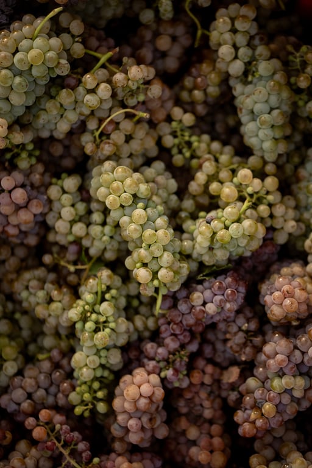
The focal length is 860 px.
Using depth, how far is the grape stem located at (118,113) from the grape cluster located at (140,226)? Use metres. 0.115
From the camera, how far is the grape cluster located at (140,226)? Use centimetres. 80.1
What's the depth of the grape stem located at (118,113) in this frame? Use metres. 0.831
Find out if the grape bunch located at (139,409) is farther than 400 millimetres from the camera yes
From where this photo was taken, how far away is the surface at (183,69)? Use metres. 0.916
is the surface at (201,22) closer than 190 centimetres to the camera yes
